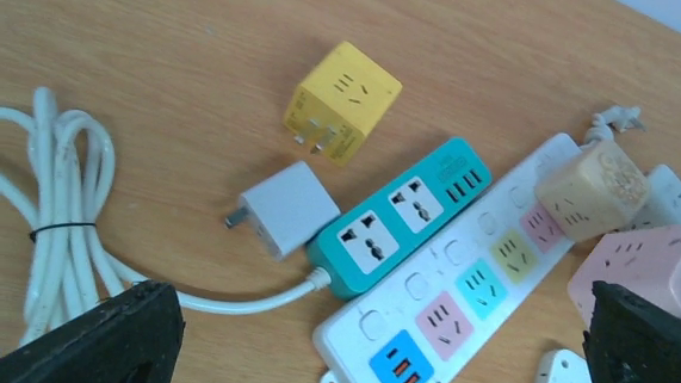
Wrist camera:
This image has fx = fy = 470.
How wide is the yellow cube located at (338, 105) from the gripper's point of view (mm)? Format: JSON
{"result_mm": 58}
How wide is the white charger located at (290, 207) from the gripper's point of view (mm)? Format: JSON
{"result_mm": 54}
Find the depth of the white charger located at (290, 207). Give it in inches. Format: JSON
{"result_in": 12.2}
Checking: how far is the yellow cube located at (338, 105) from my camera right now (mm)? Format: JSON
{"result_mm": 322}
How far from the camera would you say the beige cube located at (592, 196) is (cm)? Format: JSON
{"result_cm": 34.8}
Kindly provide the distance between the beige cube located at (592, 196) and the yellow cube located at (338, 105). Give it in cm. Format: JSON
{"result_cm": 20.1}
